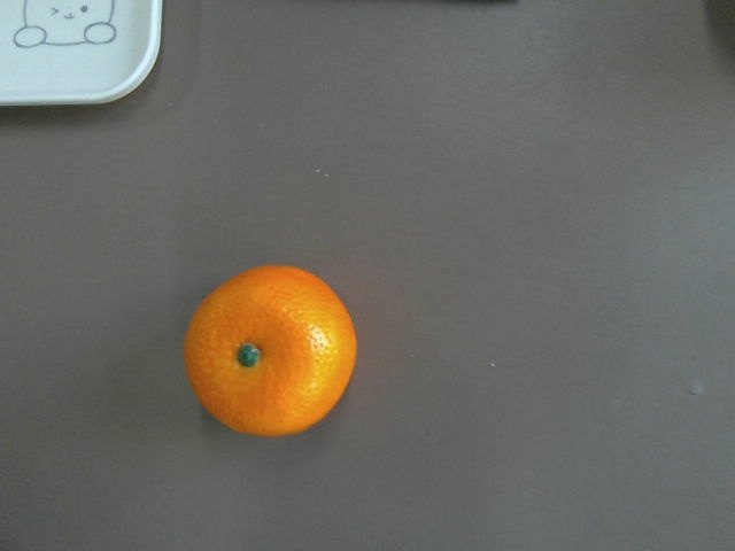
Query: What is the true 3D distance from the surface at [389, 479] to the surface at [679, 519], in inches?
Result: 5 inches
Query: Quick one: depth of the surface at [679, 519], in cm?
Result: 24 centimeters
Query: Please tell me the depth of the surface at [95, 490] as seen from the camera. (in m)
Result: 0.27 meters
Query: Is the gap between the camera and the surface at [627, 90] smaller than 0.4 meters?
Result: Yes
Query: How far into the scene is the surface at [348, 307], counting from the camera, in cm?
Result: 26 centimeters
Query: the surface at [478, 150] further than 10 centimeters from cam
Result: Yes
